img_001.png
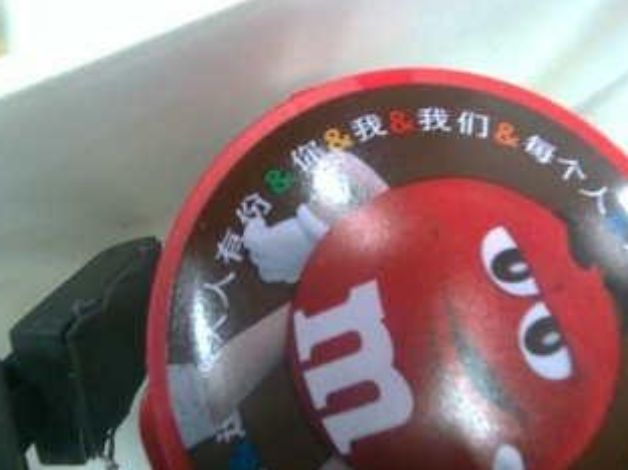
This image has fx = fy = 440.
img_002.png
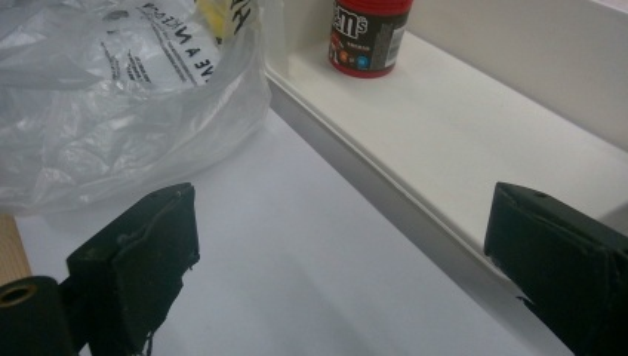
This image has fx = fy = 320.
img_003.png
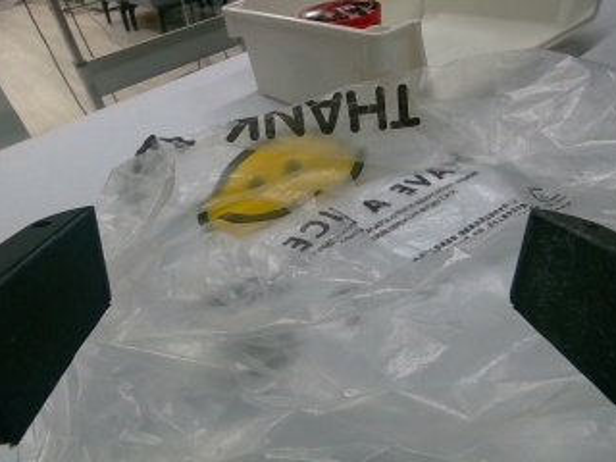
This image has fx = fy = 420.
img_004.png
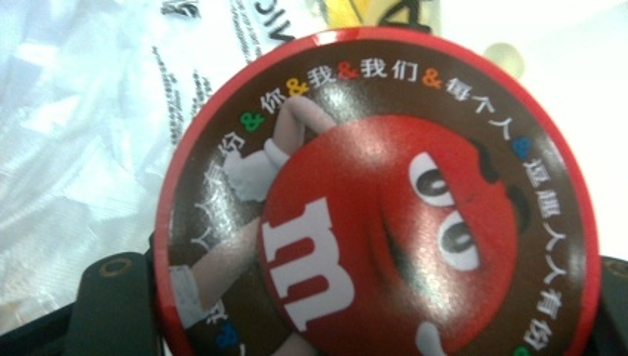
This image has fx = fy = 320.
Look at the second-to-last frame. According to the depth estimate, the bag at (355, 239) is 22.8 cm from the camera.
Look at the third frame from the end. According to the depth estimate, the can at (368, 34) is 26.0 cm from the camera.
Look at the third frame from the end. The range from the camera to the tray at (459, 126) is 26.1 cm.
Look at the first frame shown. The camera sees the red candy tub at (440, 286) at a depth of 4.5 cm.
